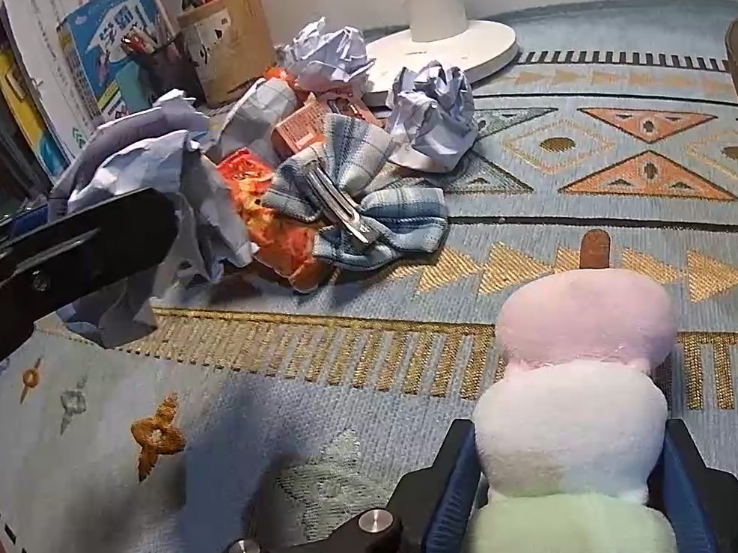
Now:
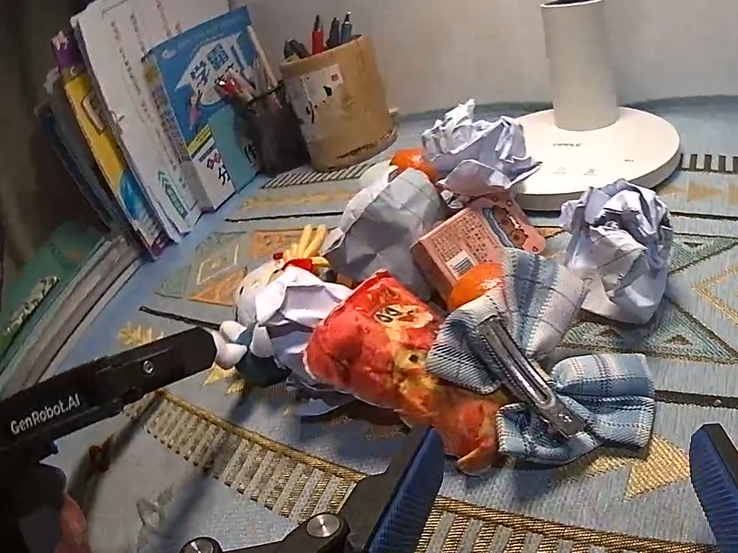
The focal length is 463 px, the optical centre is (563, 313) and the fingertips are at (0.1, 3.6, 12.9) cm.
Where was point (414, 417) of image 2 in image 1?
[257, 247]
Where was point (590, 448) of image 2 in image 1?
[390, 258]
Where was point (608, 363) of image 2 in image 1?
[406, 192]
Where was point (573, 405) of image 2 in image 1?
[374, 223]
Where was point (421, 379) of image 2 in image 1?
[262, 216]
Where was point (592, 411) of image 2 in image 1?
[392, 230]
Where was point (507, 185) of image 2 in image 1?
[346, 79]
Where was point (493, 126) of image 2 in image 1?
[336, 34]
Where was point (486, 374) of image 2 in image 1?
[309, 206]
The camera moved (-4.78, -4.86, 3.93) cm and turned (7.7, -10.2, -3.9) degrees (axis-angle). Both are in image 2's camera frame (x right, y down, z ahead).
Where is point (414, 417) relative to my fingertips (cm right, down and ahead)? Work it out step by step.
In image 1: (257, 247)
Lens distortion: too large to triangulate
Depth by eye ~ 15.2 cm
Right of the camera ~ -5.2 cm
Down from the camera ~ 3.6 cm
From the fingertips = (right, down, depth) - fingertips = (-5.2, 3.6, 15.2) - (0.1, 3.6, 12.9) = (-5.3, 0.0, 2.3) cm
Is that point where the fingertips would close? no
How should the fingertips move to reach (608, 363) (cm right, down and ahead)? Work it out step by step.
In image 1: (406, 192)
Lens distortion: too large to triangulate
Depth by eye ~ 16.7 cm
Right of the camera = (x - centre x) * depth / focal length = (608 - 563) * 16.7 / 463 = 1.6 cm
Down from the camera = (y - centre y) * depth / focal length = (363 - 313) * 16.7 / 463 = 1.8 cm
From the fingertips = (right, down, depth) - fingertips = (1.6, 1.8, 16.7) - (0.1, 3.6, 12.9) = (1.5, -1.8, 3.8) cm
Is that point where the fingertips would close? no
